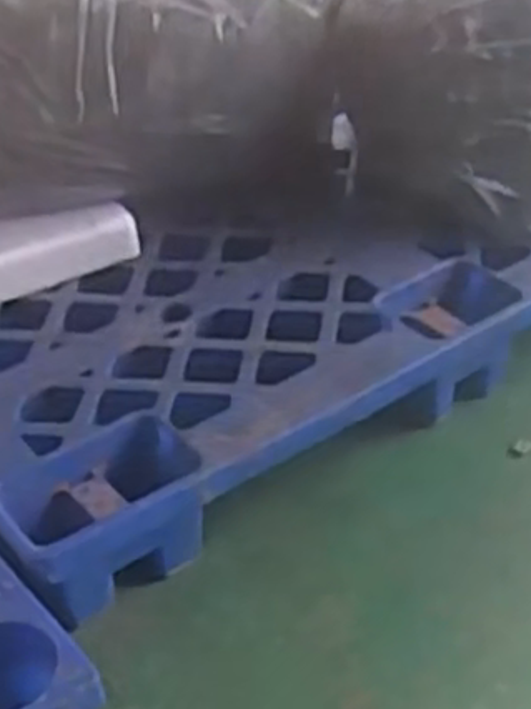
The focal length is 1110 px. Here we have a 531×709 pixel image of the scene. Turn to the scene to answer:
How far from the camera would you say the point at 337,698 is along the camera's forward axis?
41.17 inches

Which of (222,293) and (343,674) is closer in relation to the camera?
(343,674)

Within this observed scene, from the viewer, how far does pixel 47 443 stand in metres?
1.190

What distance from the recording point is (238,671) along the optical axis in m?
1.083

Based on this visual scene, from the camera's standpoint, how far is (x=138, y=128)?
1.410 meters

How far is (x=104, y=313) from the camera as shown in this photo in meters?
1.384

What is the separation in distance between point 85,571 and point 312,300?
454mm

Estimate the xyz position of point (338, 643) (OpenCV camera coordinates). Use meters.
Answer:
(0.075, 0.297, 1.118)

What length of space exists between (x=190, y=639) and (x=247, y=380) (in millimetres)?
301

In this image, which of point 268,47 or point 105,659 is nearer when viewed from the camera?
point 105,659

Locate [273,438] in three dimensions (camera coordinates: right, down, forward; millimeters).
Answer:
(9, 90, 1175)

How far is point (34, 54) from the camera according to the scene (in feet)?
4.383

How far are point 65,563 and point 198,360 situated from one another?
12.58 inches

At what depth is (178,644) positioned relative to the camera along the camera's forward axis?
1.113m

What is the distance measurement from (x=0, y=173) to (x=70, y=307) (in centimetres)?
17.3

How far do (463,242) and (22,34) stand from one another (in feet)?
1.910

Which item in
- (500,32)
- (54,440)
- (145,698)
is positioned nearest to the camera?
(145,698)

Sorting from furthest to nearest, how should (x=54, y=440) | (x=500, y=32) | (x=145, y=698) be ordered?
(x=500, y=32) > (x=54, y=440) > (x=145, y=698)

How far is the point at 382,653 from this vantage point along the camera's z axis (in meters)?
1.105

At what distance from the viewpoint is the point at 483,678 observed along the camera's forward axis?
1063 millimetres

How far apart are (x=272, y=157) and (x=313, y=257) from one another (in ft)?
0.710

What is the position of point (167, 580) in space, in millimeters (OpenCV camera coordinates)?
(-107, 244, 1187)

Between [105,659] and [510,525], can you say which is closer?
[105,659]
